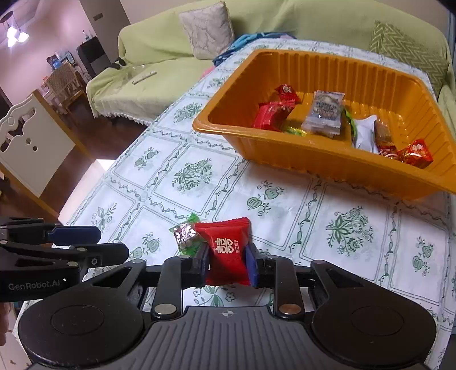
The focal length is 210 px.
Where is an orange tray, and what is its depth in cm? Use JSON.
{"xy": [398, 96], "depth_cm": 21.2}
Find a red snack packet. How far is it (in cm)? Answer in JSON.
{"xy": [227, 238], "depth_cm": 13.1}
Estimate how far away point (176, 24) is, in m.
1.251
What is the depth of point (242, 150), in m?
0.218
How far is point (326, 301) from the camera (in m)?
0.057
